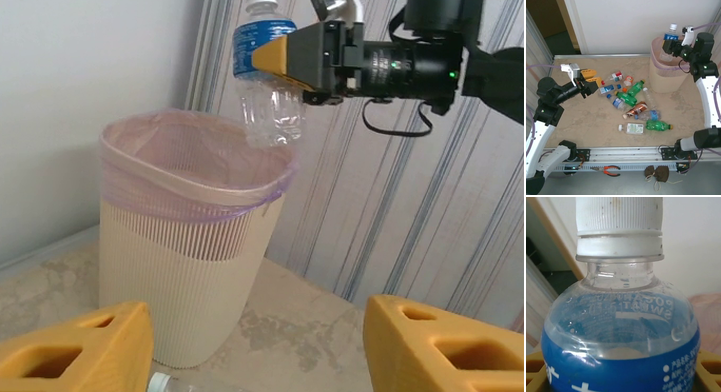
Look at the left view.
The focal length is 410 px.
forward reach from fingertips to the tall beige slotted plastic bin at column 186, row 262: 32.6 cm
L/R offset from the gripper to the tall beige slotted plastic bin at column 186, row 262: Left: 8.1 cm
